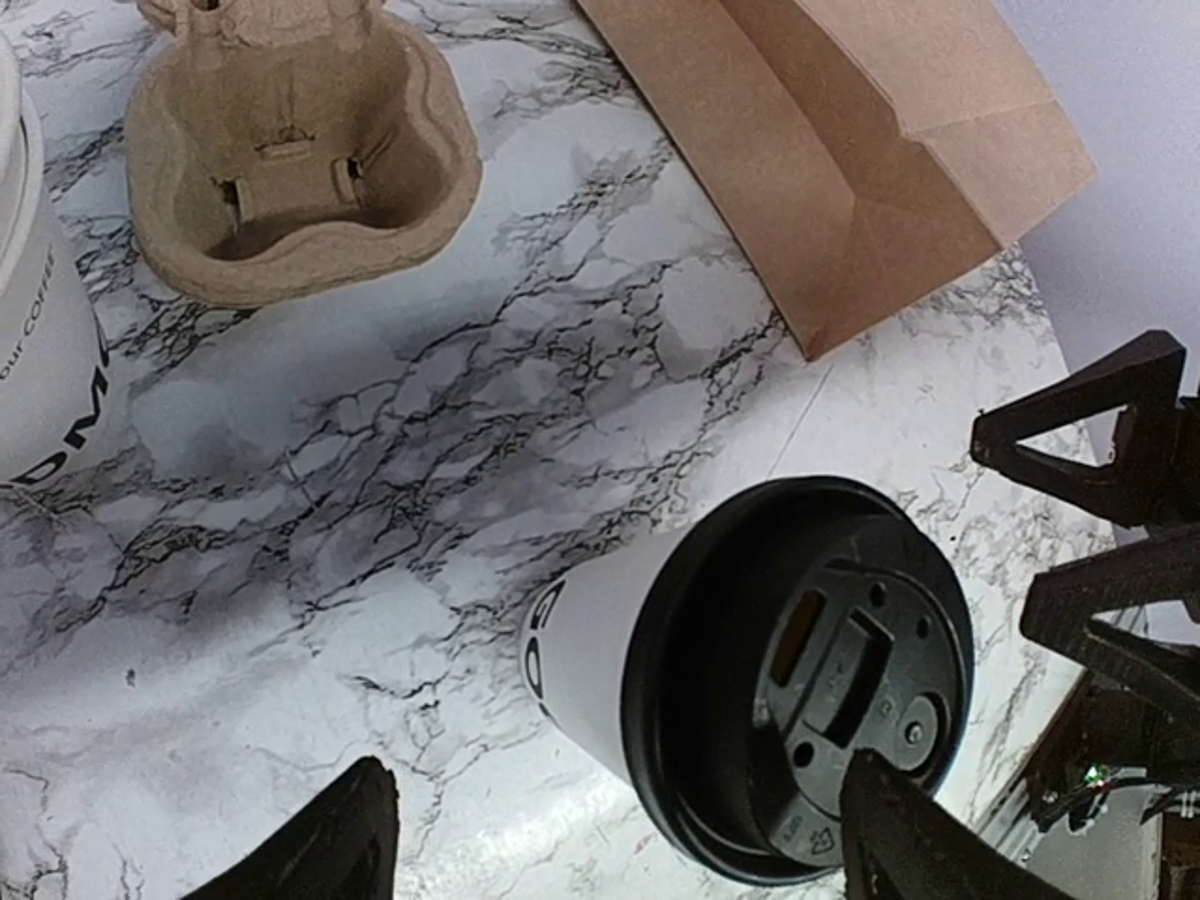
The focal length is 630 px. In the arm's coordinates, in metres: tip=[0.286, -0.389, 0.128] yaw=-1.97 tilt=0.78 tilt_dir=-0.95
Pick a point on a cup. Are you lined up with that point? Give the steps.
Cup: at (722, 657)
Going straight down, the gripper lands at: (453, 692)
Error right in the picture ≈ 0.018 m
Error up in the picture ≈ 0.022 m
Picture right, in the arm's axes = (cos(yaw), sin(yaw)) = (cos(-1.97), sin(-1.97)) = (-0.389, -0.921)
Picture up, in the arm's axes = (-sin(yaw), cos(yaw)) = (0.921, -0.389)
Move = error right · picture right + error up · picture up = 0.018 · (-0.389, -0.921) + 0.022 · (0.921, -0.389) = (0.013, -0.025) m
Target = tip + move = (0.286, -0.389) + (0.013, -0.025) = (0.299, -0.414) m
Length of the move = √(0.013² + (-0.025)²) = 0.028 m
Lined up (within 0.02 m)? 0.028 ≥ 0.02, so no
